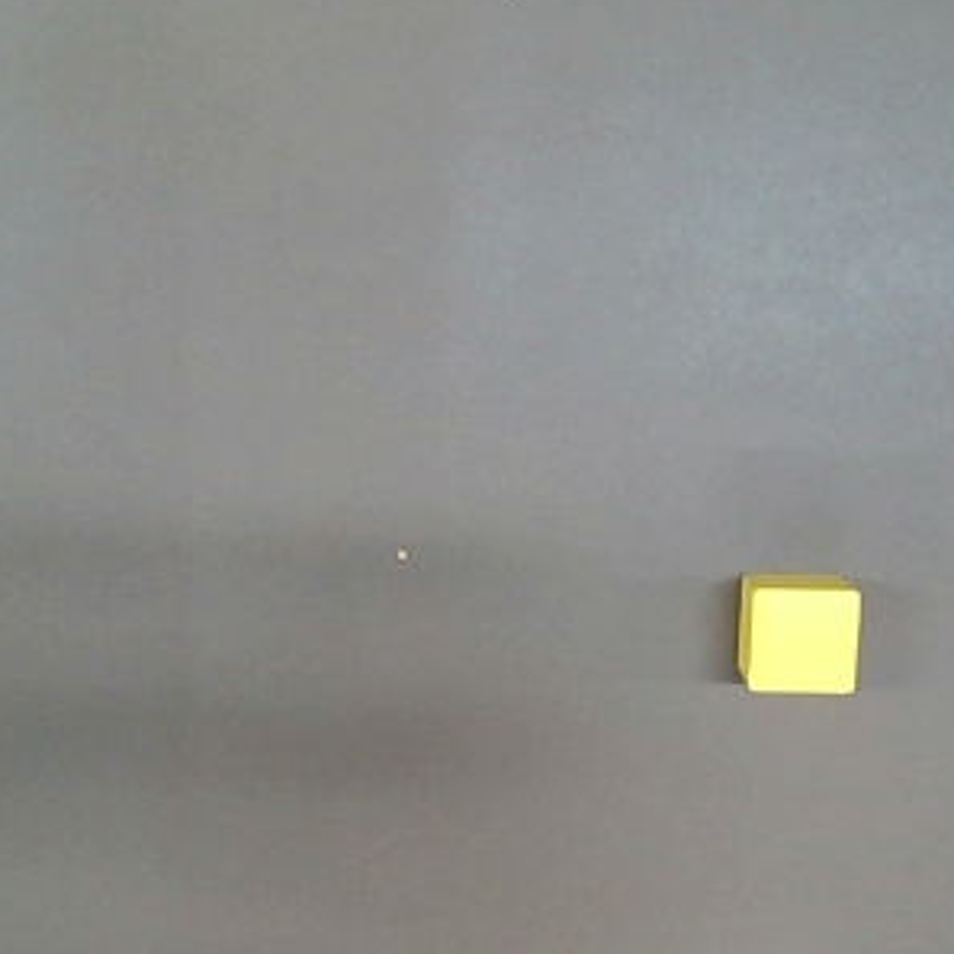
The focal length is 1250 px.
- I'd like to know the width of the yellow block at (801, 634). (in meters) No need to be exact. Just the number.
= 0.06
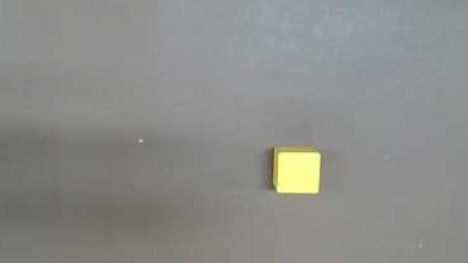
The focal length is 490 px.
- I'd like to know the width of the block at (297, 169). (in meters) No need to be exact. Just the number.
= 0.06
